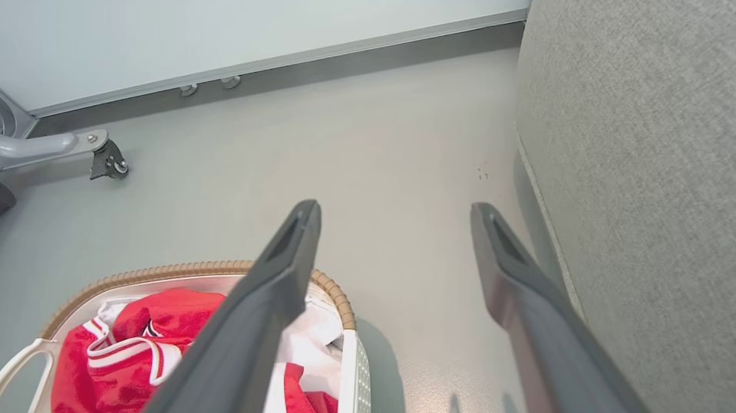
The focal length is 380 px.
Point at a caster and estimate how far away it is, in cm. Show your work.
Pixel: (106, 163)
Endpoints: (108, 139), (109, 177)
Size in pixels = √((109 − 108)² + (177 − 139)²) = 38 px
True size ≈ 6.8 cm
Distance = focal length × true size ÷ size in pixels = 380 × 6.8 ÷ 38 = 68.0 cm
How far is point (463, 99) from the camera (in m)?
0.632
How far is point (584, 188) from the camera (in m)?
0.244
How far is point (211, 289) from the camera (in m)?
0.357
